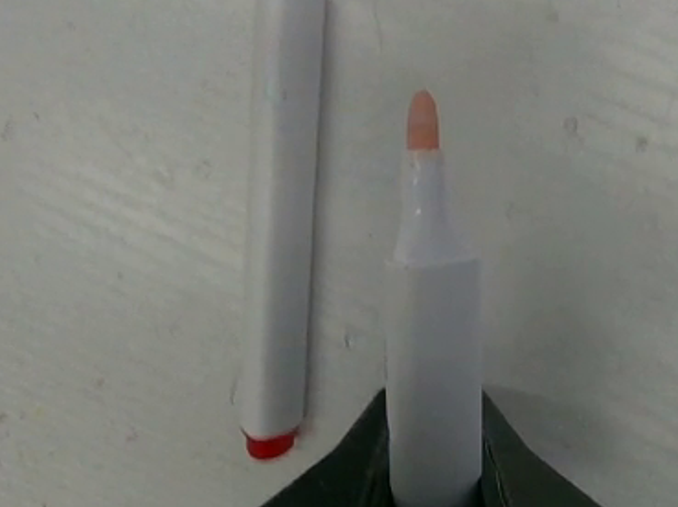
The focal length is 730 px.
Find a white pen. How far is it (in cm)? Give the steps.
Location: (289, 2)
Endpoints: (250, 162), (314, 165)
Size in pixels = sqrt((314 - 250)^2 + (165 - 162)^2) = 64 px
Real size: about 1.2 cm
Distance = focal length * real size / size in pixels = 730 * 1.2 / 64 = 13.7 cm
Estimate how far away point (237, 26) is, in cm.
13.7
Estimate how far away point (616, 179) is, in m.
0.137
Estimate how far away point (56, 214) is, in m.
0.150
